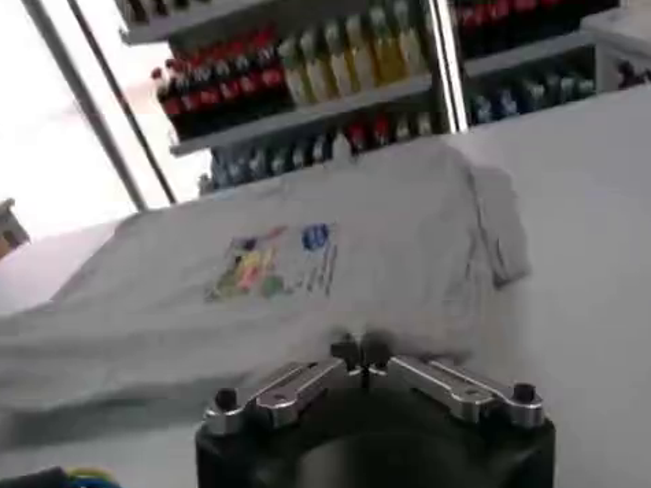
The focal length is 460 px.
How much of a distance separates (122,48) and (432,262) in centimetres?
210.8

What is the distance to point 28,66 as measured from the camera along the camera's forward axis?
7.103ft

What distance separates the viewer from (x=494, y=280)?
397mm

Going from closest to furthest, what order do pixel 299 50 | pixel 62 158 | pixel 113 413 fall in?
pixel 113 413 < pixel 299 50 < pixel 62 158

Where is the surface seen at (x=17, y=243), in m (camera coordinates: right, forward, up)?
(-0.927, 1.406, 0.001)

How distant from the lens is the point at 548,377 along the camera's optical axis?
0.292m

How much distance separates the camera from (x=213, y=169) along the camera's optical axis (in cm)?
153.5

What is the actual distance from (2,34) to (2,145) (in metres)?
0.551

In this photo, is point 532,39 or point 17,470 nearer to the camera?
point 17,470

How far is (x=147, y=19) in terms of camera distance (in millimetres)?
1434

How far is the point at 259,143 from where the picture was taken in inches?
59.26

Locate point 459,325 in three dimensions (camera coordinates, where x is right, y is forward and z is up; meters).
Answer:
(0.106, 0.351, -0.064)

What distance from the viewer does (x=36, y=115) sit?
2.275m

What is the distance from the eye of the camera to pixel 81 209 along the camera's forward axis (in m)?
2.487

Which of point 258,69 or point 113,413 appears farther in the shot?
point 258,69

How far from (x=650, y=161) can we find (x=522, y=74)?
96.6 cm

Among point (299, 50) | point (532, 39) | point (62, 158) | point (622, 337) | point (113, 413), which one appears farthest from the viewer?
point (62, 158)

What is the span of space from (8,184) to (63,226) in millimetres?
336

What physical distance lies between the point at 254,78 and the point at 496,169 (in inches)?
41.11

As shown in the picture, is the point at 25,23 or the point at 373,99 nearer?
the point at 373,99

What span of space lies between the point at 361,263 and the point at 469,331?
155mm

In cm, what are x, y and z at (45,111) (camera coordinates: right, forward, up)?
(-134.5, 225.9, 63.6)

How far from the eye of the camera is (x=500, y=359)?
0.318m
